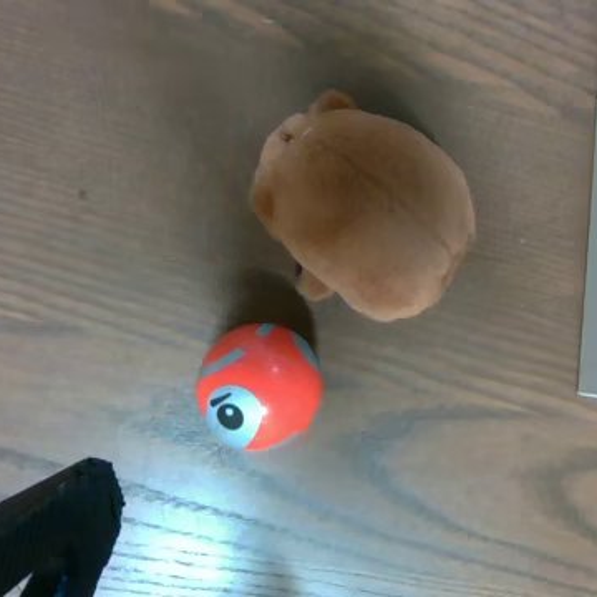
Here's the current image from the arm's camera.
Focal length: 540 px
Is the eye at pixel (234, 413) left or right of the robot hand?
left
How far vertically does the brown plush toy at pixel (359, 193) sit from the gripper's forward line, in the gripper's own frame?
up: 1.3 cm
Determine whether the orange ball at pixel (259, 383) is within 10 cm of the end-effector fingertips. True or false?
false
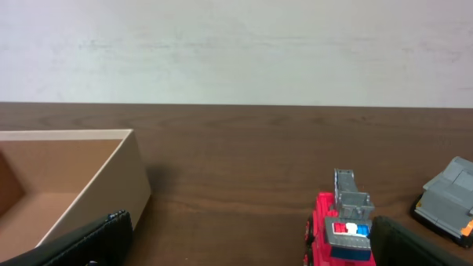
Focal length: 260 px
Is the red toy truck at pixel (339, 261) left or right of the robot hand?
right
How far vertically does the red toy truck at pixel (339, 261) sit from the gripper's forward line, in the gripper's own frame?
down: 11.0 cm
